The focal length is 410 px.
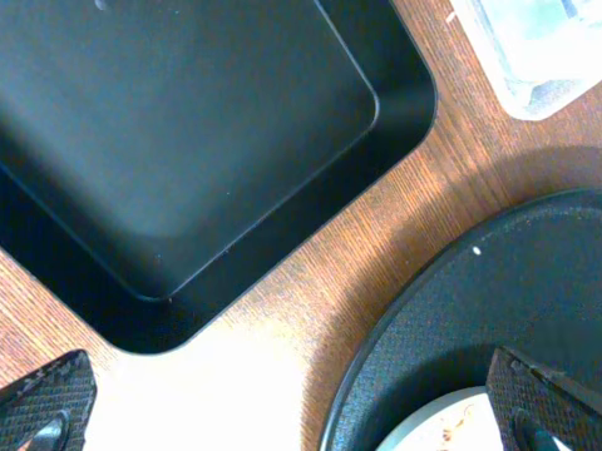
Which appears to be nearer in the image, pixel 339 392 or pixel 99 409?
pixel 99 409

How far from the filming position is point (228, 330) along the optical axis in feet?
0.765

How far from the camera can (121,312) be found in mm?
195

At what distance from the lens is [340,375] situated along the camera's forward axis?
261 millimetres

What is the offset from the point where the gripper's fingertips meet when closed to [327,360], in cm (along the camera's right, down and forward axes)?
(1.9, 5.1, 16.0)

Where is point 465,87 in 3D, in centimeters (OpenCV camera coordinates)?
(9.9, -8.3, 24.5)

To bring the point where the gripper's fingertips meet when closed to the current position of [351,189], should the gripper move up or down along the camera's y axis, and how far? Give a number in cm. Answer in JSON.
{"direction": "up", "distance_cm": 5.2}

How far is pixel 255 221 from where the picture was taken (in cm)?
22.4

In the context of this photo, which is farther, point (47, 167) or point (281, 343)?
point (281, 343)

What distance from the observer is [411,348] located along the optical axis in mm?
266

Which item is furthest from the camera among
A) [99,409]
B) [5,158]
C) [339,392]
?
[339,392]

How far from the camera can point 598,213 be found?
0.284 meters

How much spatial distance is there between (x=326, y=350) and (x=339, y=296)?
0.117 feet

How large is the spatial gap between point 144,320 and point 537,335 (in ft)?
0.883

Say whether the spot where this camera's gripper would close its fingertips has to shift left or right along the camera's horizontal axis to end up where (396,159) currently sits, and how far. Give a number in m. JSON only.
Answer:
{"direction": "right", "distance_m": 0.050}

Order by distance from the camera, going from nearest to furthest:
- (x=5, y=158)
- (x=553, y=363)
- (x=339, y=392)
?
1. (x=5, y=158)
2. (x=339, y=392)
3. (x=553, y=363)

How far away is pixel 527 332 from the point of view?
0.961 ft

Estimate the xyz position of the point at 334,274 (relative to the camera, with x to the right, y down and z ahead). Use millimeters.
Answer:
(20, 30, 245)

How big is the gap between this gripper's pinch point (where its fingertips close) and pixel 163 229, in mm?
139

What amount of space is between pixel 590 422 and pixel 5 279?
0.232m

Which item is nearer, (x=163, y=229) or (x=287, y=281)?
(x=163, y=229)

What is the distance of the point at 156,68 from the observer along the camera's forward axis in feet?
0.643

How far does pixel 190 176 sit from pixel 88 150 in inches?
1.93

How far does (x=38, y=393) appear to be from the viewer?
74 millimetres

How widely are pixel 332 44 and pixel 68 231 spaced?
16.6 cm

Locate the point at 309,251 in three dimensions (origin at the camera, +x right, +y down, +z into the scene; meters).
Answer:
(0.005, 0.015, 0.237)

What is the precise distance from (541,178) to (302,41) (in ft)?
0.602
